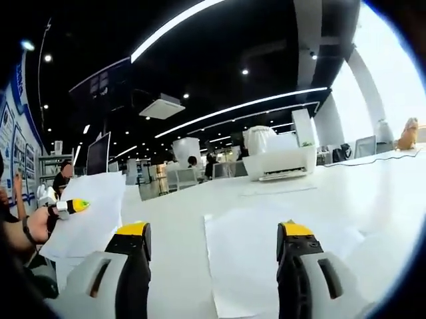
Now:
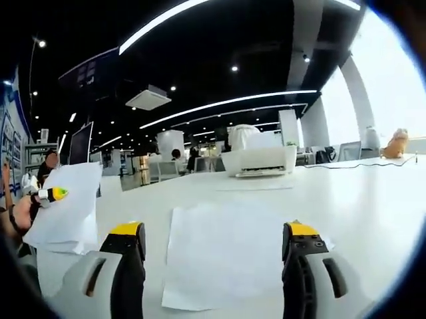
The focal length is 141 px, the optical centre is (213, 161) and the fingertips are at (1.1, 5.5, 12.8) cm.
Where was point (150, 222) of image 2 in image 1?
[179, 231]
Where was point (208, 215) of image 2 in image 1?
[240, 221]
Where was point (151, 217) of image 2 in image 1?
[179, 226]
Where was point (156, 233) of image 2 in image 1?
[189, 243]
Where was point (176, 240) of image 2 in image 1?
[214, 249]
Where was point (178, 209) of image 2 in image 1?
[209, 216]
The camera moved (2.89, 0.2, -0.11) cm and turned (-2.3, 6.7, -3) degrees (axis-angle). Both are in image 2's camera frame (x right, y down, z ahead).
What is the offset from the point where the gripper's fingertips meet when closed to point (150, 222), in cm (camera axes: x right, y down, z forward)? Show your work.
In image 1: (179, 231)
Lens distortion: too large to triangulate
Depth ≈ 25.7 cm
Right of the camera ≈ -13.3 cm
Down from the camera ≈ 12.9 cm
Offset = (right, down, depth) - fingertips = (-13.3, 12.9, 25.7) - (1.1, 5.5, 12.8) = (-14.4, 7.4, 12.9) cm
Between the fingers? no
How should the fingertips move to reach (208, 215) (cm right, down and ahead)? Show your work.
In image 1: (240, 221)
Lens distortion: too large to triangulate
Depth ≈ 28.8 cm
Right of the camera ≈ -1.2 cm
Down from the camera ≈ 11.7 cm
Offset = (right, down, depth) - fingertips = (-1.2, 11.7, 28.8) - (1.1, 5.5, 12.8) = (-2.3, 6.2, 16.0) cm
Between the fingers? no
